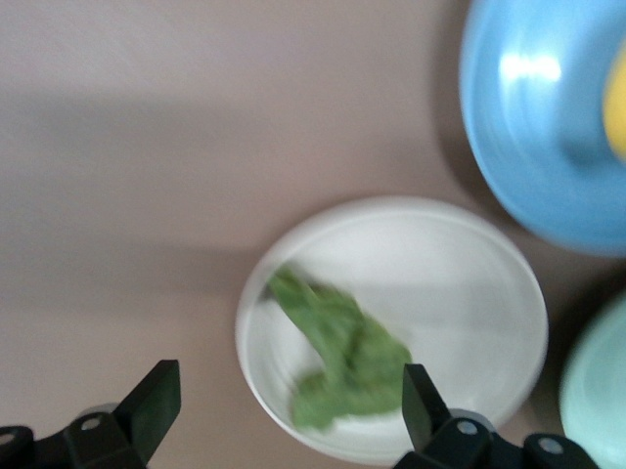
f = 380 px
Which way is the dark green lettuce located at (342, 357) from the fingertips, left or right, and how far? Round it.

right: 3cm

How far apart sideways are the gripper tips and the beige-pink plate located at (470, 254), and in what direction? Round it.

right: 11cm

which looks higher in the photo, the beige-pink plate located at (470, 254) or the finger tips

the beige-pink plate located at (470, 254)

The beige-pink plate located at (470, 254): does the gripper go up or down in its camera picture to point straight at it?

up

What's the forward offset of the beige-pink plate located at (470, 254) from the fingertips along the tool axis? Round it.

approx. 8cm

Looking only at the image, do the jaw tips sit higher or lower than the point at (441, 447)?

higher

